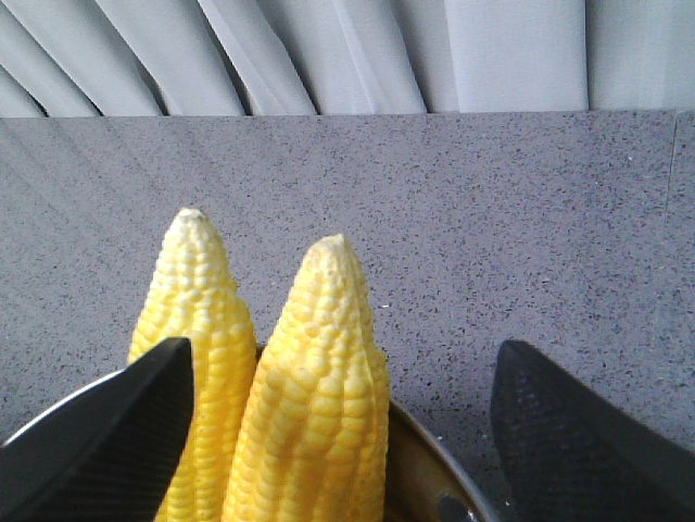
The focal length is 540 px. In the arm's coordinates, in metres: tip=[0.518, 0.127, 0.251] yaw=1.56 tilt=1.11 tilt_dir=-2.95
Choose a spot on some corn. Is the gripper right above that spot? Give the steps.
Corn: pixel (310, 457)
Where the gripper would land: (388, 433)
Gap right in the image ≈ -0.018 m
Gap up in the image ≈ -0.007 m
Image right, in the arm's axes = (cos(yaw), sin(yaw)) = (cos(1.56), sin(1.56)) = (0.011, 1.000)
Image up, in the arm's axes = (-sin(yaw), cos(yaw)) = (-1.000, 0.011)
Move = gap right * image right + gap up * image up = -0.018 * (0.011, 1.000) + (-0.007) * (-1.000, 0.011) = (0.007, -0.018) m
Goal = tip + move = (0.518, 0.127) + (0.007, -0.018) = (0.525, 0.109) m
Length of the move = sqrt(0.007^2 + (-0.018)^2) = 0.019 m
Lined up (within 0.02 m)? 0.019 < 0.02, so yes
